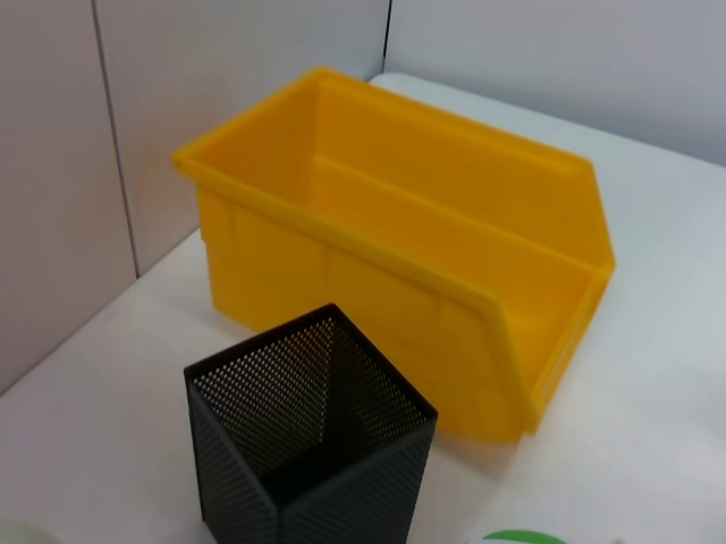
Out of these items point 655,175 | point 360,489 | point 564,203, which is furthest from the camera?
point 655,175

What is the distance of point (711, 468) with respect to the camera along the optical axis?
15.18 inches

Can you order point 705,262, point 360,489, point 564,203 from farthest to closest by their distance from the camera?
point 705,262 > point 564,203 > point 360,489

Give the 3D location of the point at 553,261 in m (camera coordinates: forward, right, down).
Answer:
(0.419, 0.119, -0.008)

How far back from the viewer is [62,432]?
14.46 inches

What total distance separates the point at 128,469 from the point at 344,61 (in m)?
0.425

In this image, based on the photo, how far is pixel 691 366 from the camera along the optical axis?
1.453 ft

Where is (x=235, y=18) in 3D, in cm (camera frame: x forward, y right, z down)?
(45.4, -7.8, -16.7)

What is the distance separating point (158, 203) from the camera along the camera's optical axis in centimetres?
44.8

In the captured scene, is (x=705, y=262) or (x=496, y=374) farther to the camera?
(x=705, y=262)

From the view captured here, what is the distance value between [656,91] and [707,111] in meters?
0.050

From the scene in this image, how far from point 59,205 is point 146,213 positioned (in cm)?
7.7

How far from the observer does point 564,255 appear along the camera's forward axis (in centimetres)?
41.8

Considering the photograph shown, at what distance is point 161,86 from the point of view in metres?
0.410

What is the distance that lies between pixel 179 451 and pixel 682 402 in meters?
0.294

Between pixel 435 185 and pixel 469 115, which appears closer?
pixel 435 185

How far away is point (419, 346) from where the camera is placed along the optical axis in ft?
1.144

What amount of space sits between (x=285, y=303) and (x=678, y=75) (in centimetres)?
46.4

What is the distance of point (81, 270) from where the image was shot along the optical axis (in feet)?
1.322

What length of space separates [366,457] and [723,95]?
0.563 meters

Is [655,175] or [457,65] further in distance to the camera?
[457,65]

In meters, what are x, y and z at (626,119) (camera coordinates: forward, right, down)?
(0.681, 0.265, -0.152)

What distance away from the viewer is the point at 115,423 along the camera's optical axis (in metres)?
0.374
